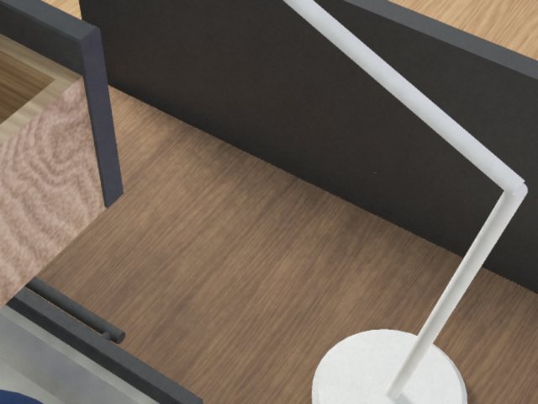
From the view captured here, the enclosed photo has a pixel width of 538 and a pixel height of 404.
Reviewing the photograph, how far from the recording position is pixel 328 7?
0.88m

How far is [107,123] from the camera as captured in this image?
484mm

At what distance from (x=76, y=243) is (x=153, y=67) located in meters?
0.21

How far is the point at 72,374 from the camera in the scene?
80.6 centimetres

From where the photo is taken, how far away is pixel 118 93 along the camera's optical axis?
1119mm

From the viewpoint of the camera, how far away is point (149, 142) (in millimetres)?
1071

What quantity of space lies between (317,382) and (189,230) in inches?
8.20

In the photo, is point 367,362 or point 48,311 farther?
point 367,362

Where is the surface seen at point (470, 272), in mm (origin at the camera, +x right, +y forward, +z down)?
(130, 691, 45)

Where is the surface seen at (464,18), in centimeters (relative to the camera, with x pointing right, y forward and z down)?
(44.1, 241.8, -41.3)

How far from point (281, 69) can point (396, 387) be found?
307mm

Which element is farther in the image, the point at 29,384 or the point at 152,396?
the point at 29,384

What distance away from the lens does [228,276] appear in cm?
96.1

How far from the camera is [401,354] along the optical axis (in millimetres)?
886

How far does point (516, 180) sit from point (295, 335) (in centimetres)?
35.0

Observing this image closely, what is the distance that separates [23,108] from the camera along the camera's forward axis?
44.2cm

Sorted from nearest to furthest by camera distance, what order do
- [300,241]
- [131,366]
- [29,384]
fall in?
1. [131,366]
2. [29,384]
3. [300,241]

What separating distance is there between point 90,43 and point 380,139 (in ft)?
1.76

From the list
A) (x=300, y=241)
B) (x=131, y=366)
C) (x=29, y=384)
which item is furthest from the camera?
(x=300, y=241)

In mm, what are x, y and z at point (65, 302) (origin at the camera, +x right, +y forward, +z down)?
(-163, 854, 80)

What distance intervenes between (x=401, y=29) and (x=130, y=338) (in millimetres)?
345

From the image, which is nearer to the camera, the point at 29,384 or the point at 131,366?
the point at 131,366

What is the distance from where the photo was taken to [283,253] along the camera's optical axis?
3.211 ft
